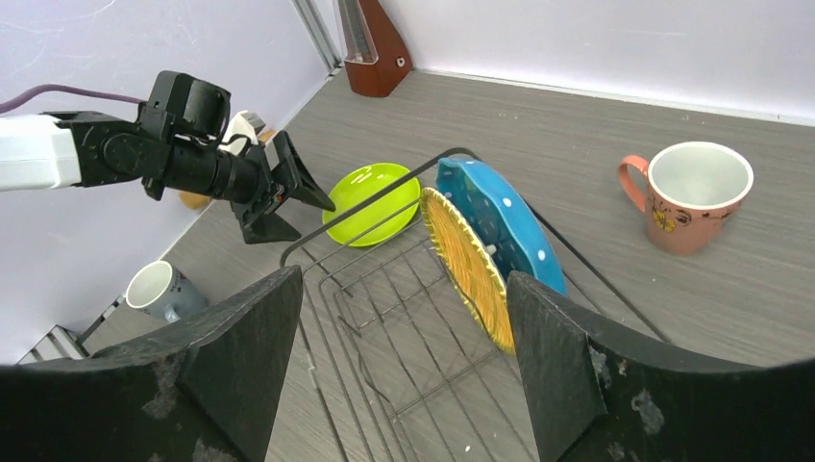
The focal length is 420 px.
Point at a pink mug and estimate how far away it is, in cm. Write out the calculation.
Pixel: (697, 173)
Edge pixels: (670, 146), (717, 234)
Apparent span = √((717 − 670)² + (234 − 146)²) = 100 px
True span ≈ 9.4 cm
Distance from the camera = focal length × true span / apparent span = 420 × 9.4 / 100 = 39.5 cm
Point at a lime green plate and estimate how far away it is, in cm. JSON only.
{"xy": [369, 178], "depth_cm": 64.3}
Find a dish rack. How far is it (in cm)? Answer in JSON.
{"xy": [420, 384], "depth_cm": 44.7}
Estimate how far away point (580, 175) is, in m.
0.544
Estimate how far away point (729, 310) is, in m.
0.401
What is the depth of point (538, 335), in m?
0.113
